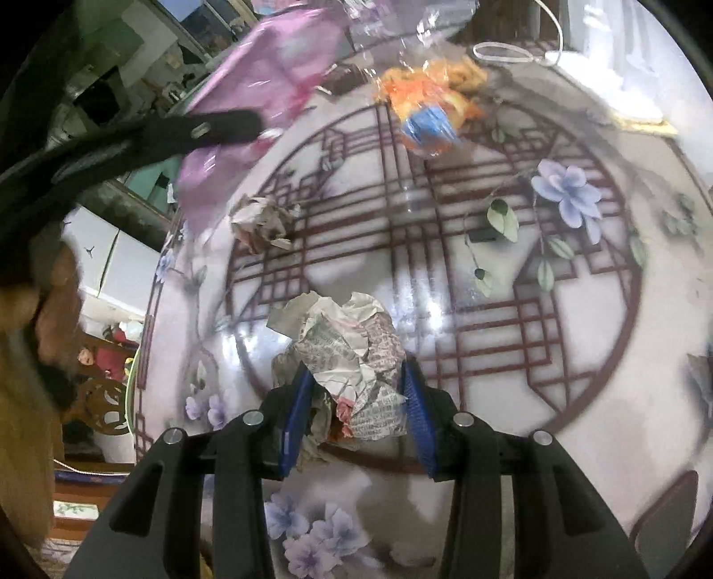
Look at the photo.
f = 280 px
[request] What's the distance from my viewpoint to the surface at 348,436?
[1] 15.1 cm [2] 6.9 cm [3] 22.2 cm [4] 10.2 cm
[reply] 4
[request] is the surface at 373,328 more distant from the lens than the surface at 149,259
[1] No [2] Yes
[reply] 1
[request] Can you tell how much farther the camera is from the surface at 323,121 than from the surface at 216,158?
[1] 23.9 cm [2] 46.0 cm
[reply] 1
